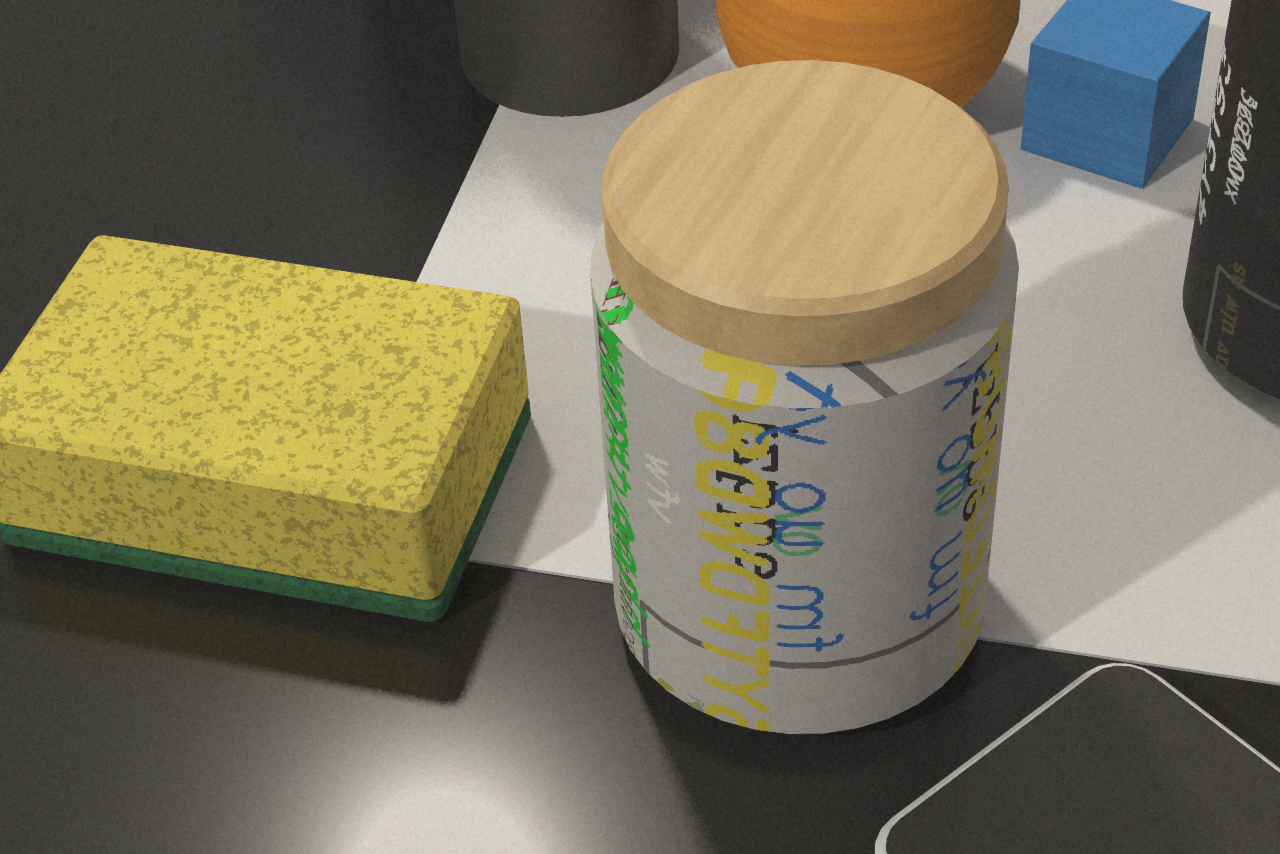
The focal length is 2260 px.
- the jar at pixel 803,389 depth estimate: 37.9 cm.
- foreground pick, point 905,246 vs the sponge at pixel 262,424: Point 905,246.
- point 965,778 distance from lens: 43.0 cm.
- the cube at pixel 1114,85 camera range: 55.0 cm.
